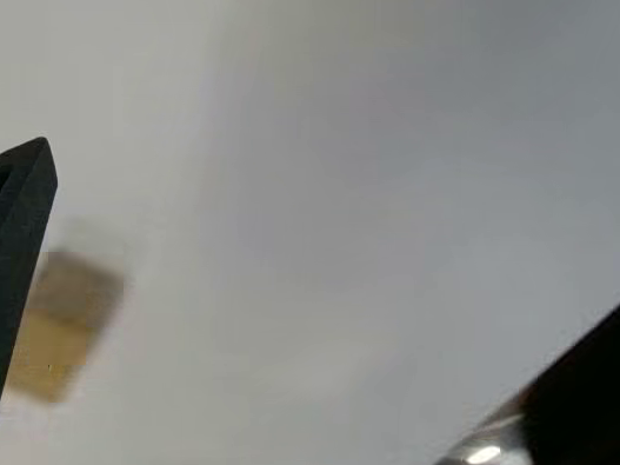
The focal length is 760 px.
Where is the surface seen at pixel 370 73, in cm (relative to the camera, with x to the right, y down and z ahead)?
(2.1, -5.8, 27.4)

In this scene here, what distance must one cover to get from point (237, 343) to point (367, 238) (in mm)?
100

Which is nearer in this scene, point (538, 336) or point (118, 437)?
point (538, 336)

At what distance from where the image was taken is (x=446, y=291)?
34.7cm

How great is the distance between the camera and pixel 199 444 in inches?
17.86

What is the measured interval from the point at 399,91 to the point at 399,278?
9.9cm

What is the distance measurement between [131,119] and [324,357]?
16.2 cm

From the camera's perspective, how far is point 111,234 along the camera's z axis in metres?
0.340

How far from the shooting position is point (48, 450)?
1.509 feet

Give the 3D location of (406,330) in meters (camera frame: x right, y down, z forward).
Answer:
(0.045, 0.046, 0.368)

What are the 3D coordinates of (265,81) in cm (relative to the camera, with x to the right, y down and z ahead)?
(-1.7, -5.6, 28.0)

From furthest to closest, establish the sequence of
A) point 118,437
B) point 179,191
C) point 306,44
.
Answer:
point 118,437 → point 179,191 → point 306,44

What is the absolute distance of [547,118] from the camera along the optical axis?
0.279 metres

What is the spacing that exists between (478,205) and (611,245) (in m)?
0.056

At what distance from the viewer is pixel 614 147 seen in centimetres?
28.2

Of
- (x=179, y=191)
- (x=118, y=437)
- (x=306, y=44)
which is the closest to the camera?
(x=306, y=44)

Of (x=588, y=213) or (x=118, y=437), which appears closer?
(x=588, y=213)

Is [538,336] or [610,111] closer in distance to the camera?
[610,111]

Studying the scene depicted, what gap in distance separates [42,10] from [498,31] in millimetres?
161

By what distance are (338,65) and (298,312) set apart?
138mm

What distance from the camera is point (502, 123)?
0.282 metres

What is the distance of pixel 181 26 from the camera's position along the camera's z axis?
267 millimetres

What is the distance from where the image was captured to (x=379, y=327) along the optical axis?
36.9cm
